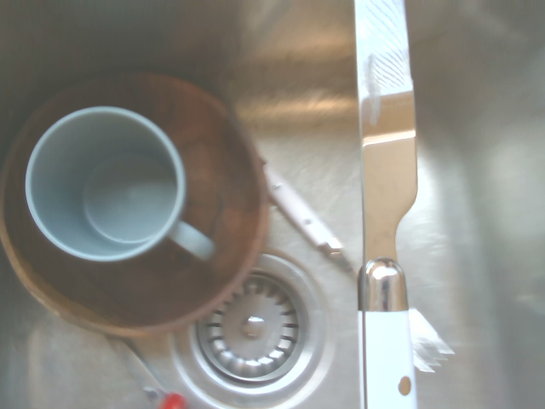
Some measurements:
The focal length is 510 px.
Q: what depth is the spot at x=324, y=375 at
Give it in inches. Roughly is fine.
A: 15in.
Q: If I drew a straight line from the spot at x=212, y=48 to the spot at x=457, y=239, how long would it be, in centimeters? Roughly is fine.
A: 23cm.
